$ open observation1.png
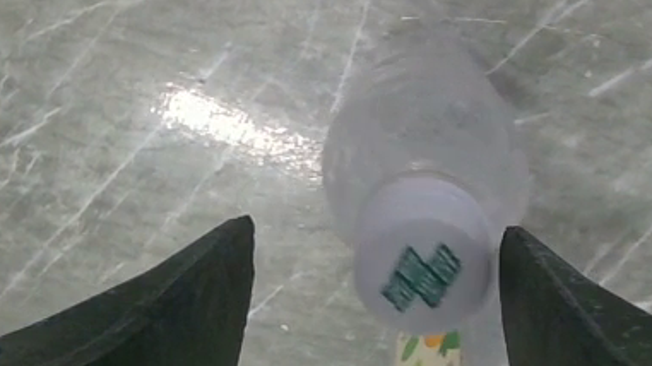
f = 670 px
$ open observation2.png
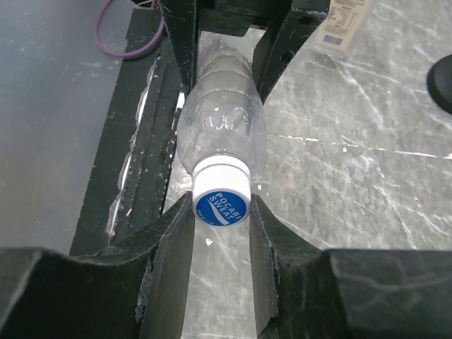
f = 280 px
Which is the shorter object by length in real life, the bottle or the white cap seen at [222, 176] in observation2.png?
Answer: The white cap.
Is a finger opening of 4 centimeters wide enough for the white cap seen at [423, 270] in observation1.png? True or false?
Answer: True.
